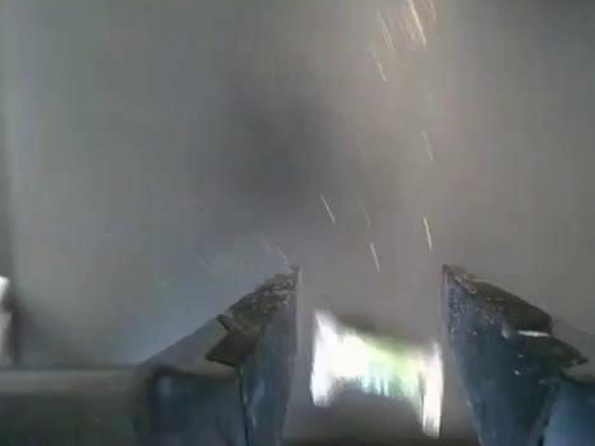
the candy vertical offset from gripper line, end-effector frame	Down: 0.102 m
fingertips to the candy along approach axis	0.089 m
